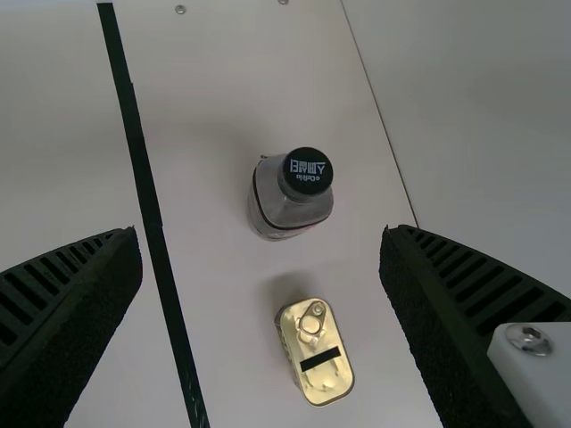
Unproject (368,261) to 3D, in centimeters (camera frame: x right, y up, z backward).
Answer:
(9.9, -5.8, -42.4)

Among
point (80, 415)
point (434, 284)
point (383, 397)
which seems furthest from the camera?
point (383, 397)

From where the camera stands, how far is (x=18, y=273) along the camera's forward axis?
0.273 ft

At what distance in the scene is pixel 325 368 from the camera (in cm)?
34.3

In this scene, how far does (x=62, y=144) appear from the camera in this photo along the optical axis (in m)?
0.386

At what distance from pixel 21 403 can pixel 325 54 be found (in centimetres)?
49.3

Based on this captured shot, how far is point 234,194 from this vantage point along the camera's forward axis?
0.411 metres

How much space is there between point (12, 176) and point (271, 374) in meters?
0.350

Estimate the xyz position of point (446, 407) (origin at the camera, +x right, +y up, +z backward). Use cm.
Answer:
(3.3, -4.0, -7.1)

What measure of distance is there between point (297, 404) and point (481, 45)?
1.290 feet

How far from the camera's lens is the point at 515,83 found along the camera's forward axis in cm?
28.3

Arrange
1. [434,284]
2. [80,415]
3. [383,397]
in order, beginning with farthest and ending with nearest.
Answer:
1. [383,397]
2. [80,415]
3. [434,284]

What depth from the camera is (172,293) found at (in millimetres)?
375

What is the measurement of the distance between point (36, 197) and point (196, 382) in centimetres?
25.9

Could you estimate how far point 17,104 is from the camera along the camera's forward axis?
1.268 ft

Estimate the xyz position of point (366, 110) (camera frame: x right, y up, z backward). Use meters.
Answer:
(0.107, 0.139, -0.468)

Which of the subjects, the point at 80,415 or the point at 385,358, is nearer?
the point at 80,415

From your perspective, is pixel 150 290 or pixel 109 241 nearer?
pixel 109 241

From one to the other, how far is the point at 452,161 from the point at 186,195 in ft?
0.963

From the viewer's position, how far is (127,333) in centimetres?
35.9

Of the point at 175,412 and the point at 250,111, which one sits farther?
the point at 250,111

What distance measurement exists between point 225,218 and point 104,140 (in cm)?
16.3

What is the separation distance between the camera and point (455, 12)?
1.056 ft
